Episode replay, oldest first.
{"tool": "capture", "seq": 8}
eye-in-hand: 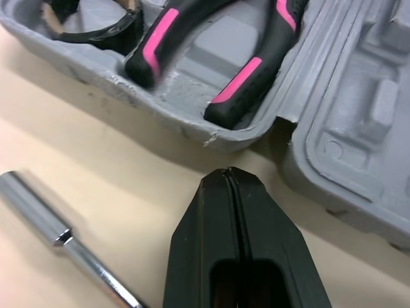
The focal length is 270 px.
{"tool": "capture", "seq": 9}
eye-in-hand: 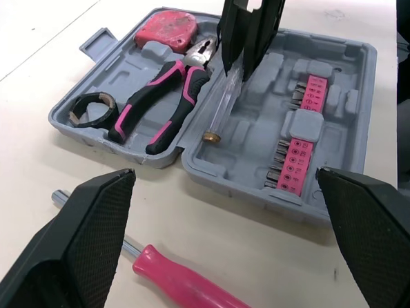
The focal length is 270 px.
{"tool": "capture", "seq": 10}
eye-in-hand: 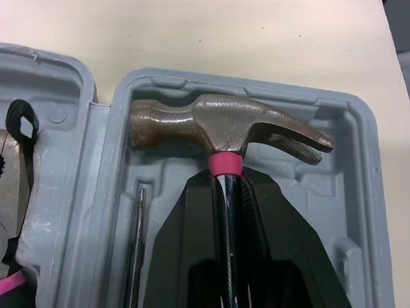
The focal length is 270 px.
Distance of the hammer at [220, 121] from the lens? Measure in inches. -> 4
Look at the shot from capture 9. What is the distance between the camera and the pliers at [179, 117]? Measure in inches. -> 9
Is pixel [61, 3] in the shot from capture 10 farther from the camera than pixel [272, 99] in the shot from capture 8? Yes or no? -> Yes
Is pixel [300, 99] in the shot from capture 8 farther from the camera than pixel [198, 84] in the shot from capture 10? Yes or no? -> No
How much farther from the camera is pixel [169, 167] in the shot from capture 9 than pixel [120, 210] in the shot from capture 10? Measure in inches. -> 4
